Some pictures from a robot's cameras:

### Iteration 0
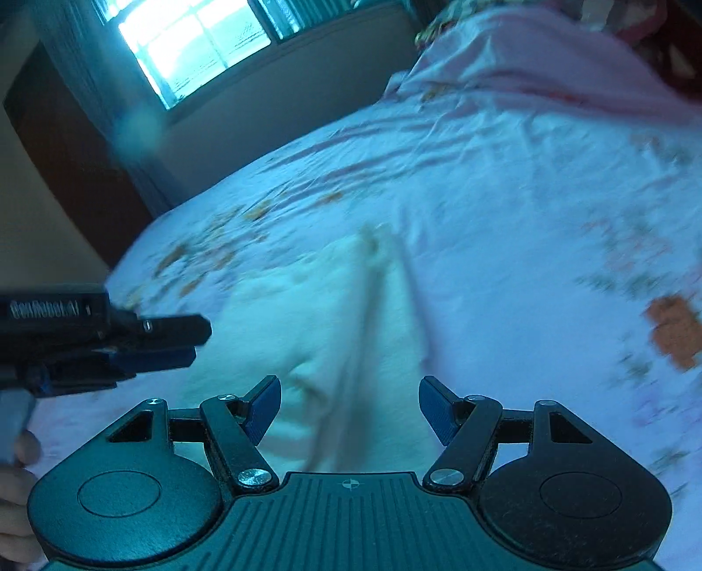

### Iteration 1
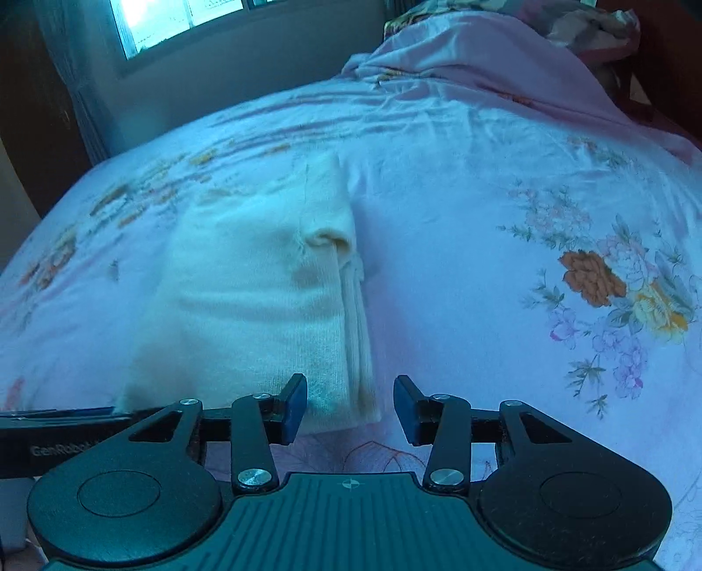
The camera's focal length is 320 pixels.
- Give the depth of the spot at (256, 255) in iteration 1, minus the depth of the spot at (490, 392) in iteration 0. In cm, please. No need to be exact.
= 6
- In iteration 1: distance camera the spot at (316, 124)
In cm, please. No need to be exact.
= 54
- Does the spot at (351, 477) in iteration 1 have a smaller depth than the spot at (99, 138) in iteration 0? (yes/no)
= yes
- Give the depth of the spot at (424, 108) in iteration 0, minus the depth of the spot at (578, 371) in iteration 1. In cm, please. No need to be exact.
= 49
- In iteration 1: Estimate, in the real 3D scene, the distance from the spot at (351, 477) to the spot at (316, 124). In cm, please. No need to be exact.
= 61
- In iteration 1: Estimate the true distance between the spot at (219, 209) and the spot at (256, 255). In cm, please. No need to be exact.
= 12
